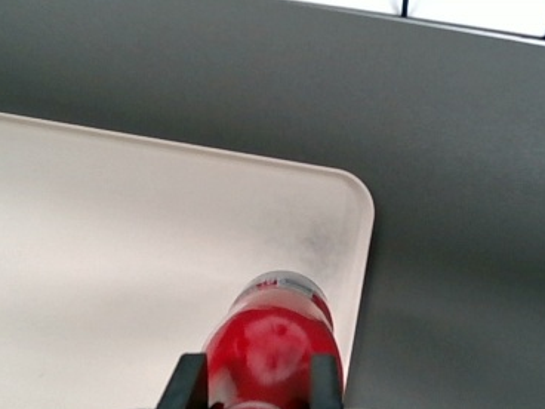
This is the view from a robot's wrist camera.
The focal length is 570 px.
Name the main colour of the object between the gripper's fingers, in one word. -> Red
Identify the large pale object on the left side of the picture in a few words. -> A white tray
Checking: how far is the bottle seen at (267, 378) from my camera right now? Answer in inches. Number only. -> 5.9
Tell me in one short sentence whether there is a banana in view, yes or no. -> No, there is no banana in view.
